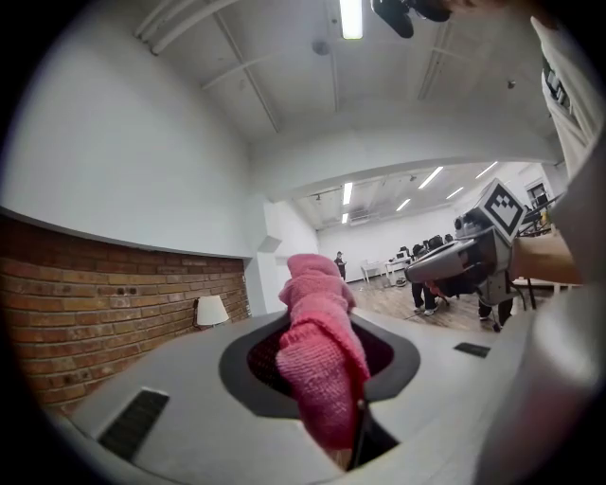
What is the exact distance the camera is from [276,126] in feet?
5.424

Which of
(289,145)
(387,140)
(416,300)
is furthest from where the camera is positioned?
(416,300)

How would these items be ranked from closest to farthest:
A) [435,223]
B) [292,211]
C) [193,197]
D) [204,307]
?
[204,307], [193,197], [292,211], [435,223]

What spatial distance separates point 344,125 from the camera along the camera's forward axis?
5.215 feet

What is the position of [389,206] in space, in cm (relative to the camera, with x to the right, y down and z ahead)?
(303.8, -124.7, 496.7)

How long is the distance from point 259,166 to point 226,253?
1.263 metres

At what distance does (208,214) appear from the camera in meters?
0.961

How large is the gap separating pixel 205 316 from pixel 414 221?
21.768ft

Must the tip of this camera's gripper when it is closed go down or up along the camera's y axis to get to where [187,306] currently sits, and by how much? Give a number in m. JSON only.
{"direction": "down", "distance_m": 0.395}

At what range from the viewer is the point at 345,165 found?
4.950 feet

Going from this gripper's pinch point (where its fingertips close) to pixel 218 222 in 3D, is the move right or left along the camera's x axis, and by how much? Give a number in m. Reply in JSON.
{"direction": "left", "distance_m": 0.763}

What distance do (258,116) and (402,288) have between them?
4.952m

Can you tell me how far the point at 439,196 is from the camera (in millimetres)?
4387

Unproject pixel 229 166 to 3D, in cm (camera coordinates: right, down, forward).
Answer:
(-85.4, -77.4, 131.2)

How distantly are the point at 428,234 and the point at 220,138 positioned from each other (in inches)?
271.09

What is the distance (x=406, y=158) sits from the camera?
1375 millimetres

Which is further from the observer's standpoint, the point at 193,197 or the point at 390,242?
the point at 390,242

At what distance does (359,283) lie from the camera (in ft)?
17.681

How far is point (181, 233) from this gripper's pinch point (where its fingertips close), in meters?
0.989

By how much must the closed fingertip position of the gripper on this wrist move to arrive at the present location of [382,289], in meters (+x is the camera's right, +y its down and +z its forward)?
(2.322, 1.585, 4.075)

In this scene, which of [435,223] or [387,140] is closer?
[387,140]

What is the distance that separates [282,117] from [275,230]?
1.633m

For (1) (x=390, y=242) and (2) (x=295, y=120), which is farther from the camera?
(1) (x=390, y=242)

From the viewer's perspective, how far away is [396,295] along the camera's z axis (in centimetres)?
317.3

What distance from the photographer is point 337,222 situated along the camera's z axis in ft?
18.027

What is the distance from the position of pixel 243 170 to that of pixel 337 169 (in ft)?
3.781

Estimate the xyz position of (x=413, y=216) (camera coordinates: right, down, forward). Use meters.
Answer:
(4.229, -0.911, 5.070)
